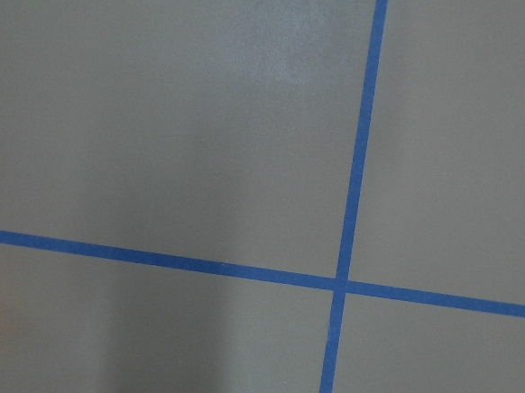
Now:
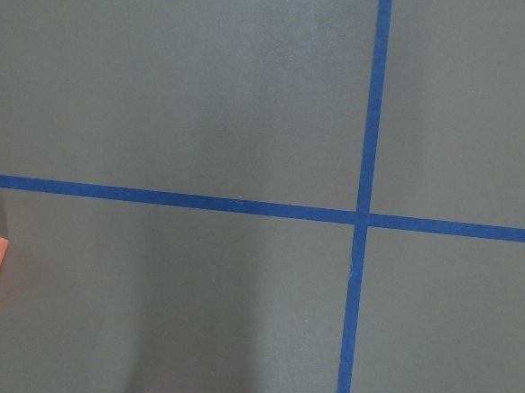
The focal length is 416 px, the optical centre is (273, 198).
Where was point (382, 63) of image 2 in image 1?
[365, 140]
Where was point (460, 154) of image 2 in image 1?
[433, 228]
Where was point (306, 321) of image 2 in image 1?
[284, 382]
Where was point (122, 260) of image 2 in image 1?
[106, 318]
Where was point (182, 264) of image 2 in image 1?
[166, 324]
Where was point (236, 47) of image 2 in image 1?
[229, 117]
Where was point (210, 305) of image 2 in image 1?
[192, 364]
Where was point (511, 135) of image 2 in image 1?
[479, 213]
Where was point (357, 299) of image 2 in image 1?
[333, 362]
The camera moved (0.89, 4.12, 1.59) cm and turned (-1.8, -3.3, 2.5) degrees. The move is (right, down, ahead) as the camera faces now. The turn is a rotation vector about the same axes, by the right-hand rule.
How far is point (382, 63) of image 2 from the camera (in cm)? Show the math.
In image 1: (365, 140)
Lens distortion: small
Without the rotation = (365, 140) rotated by (1.8, 3.3, -2.5) degrees = (388, 121)
Shift in y = 121 - 63 = 58 px
Pixels from centre = 121 - 198 = -77 px
Depth = (focal length * move down - pixels from centre * move ahead) / shift = (416 * 4.12 - (-77) * 1.59) / 58 = (1713.92 - (-122.43)) / 58 = 1836.35 / 58 = 31.7 cm
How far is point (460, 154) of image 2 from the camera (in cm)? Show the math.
In image 1: (433, 228)
Lens distortion: small
Without the rotation = (433, 228) rotated by (1.8, 3.3, -2.5) degrees = (462, 208)
Shift in y = 208 - 154 = 54 px
Pixels from centre = 208 - 198 = 10 px
Depth = (focal length * move down - pixels from centre * move ahead) / shift = (416 * 4.12 - 10 * 1.59) / 54 = (1713.92 - 15.9) / 54 = 1698.02 / 54 = 31.4 cm
